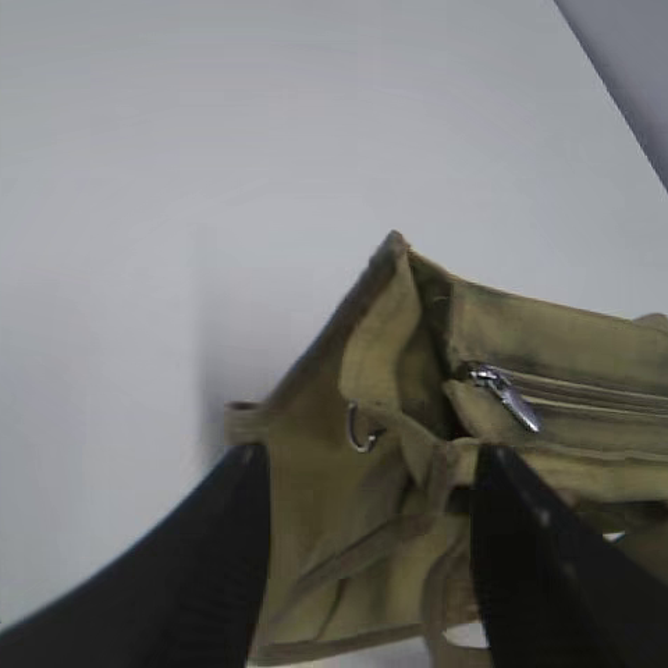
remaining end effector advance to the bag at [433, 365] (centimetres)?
Ignoring sideways offset, the bag at [433, 365] is ahead of the fingertips along the gripper's axis by 15.9 centimeters.
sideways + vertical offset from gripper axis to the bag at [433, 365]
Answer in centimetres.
To line the gripper up with the bag at [433, 365] in its own frame, it should move 2.8 centimeters to the right and 4.7 centimeters down.
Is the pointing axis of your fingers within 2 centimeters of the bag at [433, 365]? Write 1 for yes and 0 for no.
0
